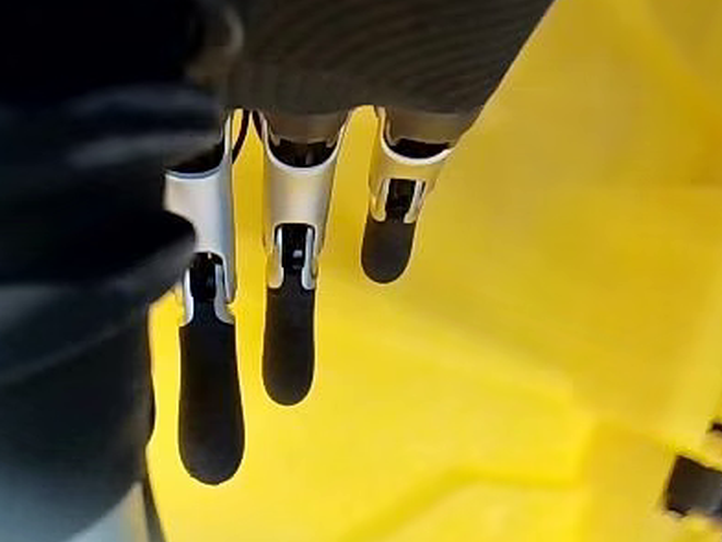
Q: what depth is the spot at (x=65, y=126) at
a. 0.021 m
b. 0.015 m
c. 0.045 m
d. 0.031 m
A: c.
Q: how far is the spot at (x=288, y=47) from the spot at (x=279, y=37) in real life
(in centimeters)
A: 0.2 cm.
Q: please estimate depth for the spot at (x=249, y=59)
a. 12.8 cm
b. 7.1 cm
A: b.
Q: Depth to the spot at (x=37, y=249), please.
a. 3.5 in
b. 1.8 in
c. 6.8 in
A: b.
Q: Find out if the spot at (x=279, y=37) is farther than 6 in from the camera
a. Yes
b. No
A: b.
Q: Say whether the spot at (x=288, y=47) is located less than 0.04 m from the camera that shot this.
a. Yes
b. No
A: b.
